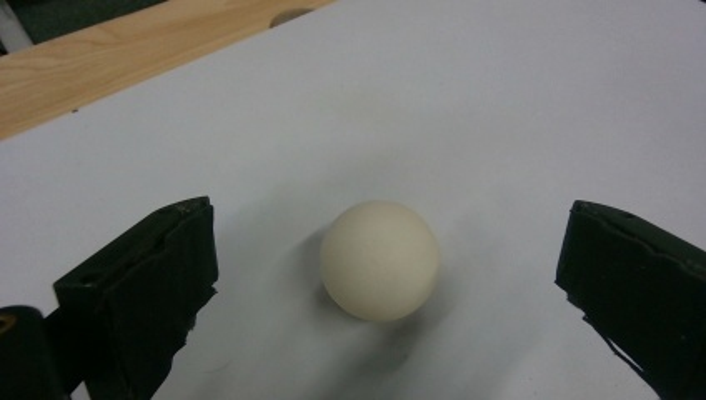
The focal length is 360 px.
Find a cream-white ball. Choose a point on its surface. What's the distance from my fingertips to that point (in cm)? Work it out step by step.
Where the fingertips would meet: pixel (383, 224), depth ≈ 11.4 cm
Cream-white ball: pixel (378, 260), depth ≈ 10.7 cm
Ahead = object depth − fingertip depth = 10.7 − 11.4 = -0.7 cm
Right of the fingertips ≈ -0.2 cm
Down from the fingertips ≈ 1.0 cm
Distance = √(ahead² + right² + down²) = √((-0.7)² + (-0.2)² + 1.0²) = 1.2 cm
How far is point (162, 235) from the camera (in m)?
0.066
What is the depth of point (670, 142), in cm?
19.3
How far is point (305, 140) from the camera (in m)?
0.175
